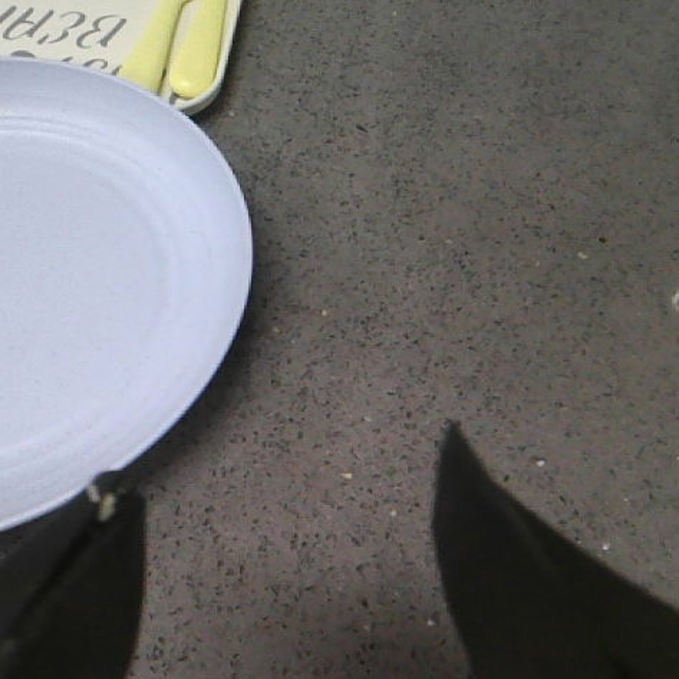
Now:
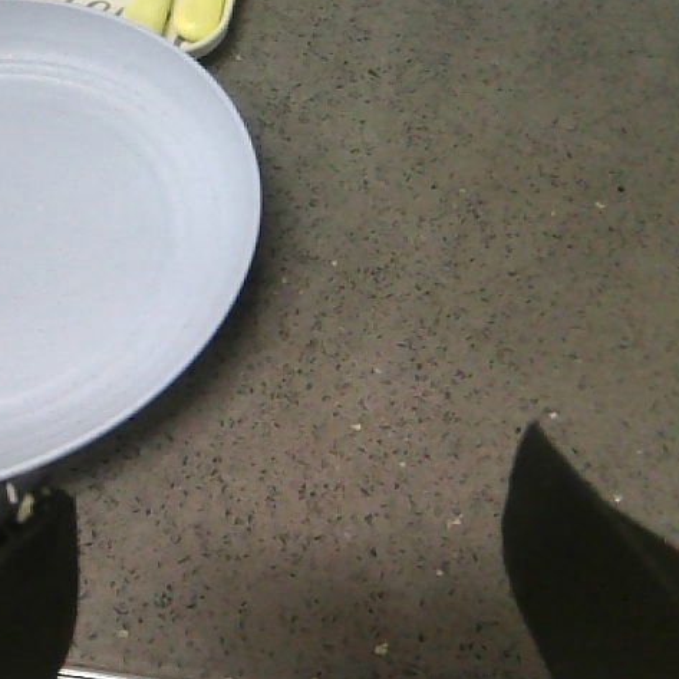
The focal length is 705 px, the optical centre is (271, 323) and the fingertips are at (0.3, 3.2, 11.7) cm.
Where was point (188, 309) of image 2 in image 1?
[181, 360]
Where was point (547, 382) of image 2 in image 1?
[534, 430]
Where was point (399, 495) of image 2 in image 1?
[390, 545]
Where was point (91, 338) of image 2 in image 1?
[85, 388]
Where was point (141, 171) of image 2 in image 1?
[136, 225]
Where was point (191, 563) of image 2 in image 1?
[183, 615]
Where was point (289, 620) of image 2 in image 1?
[280, 673]
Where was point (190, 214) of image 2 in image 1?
[183, 266]
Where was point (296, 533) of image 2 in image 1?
[287, 583]
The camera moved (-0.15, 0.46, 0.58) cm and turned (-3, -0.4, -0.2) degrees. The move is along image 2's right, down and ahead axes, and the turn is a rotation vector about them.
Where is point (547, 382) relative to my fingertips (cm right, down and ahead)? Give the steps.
Match in image 1: (534, 430)
Lens distortion: small, but the shift is too small to rely on once the turn is undone
Depth ≈ 26.4 cm
Right of the camera = (x - centre x) × depth / focal length = (547 - 271) × 26.4 / 705 = 10.3 cm
Down from the camera = (y - centre y) × depth / focal length = (382 - 323) × 26.4 / 705 = 2.2 cm
Offset = (right, down, depth) - fingertips = (10.3, 2.2, 26.4) - (0.3, 3.2, 11.7) = (10.0, -1.0, 14.7) cm
If I closed now, would that point be between the fingertips? no
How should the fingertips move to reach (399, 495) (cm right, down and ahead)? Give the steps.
Match in image 1: (390, 545)
Lens distortion: small, but the shift is too small to rely on once the turn is undone
Depth ≈ 24.1 cm
Right of the camera = (x - centre x) × depth / focal length = (399 - 271) × 24.1 / 705 = 4.4 cm
Down from the camera = (y - centre y) × depth / focal length = (495 - 323) × 24.1 / 705 = 5.9 cm
Offset = (right, down, depth) - fingertips = (4.4, 5.9, 24.1) - (0.3, 3.2, 11.7) = (4.1, 2.7, 12.4) cm
If I closed now, would that point be between the fingertips? no
